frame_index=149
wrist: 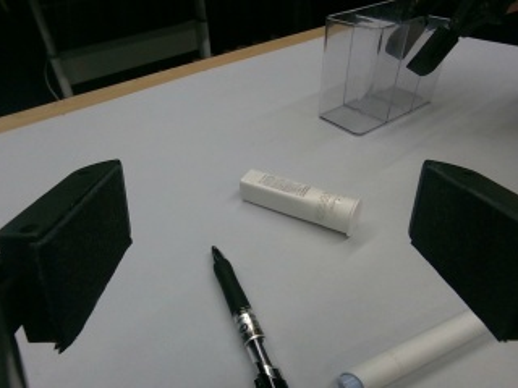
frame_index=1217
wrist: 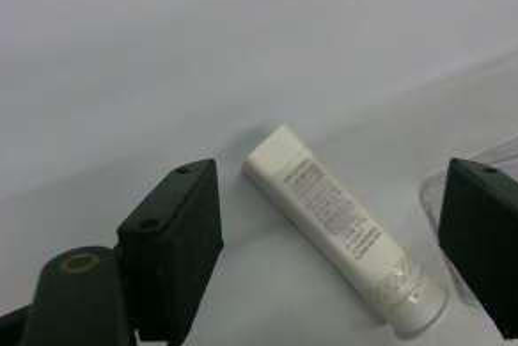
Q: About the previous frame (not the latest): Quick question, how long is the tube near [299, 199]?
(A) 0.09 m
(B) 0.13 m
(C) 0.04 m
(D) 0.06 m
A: (A) 0.09 m
